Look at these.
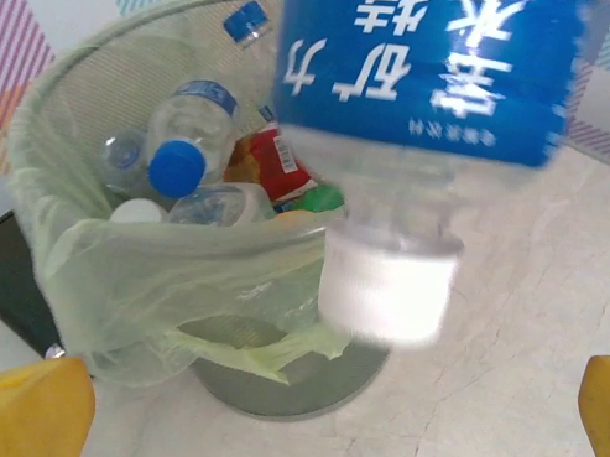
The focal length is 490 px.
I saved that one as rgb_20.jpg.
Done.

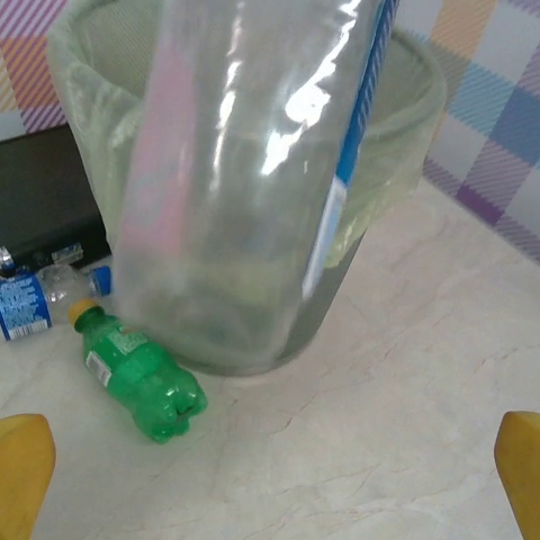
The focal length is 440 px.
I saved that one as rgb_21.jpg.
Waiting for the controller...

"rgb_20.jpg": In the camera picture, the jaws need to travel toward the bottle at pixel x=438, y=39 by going up.
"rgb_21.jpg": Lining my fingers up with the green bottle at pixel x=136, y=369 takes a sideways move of 0.114 m left.
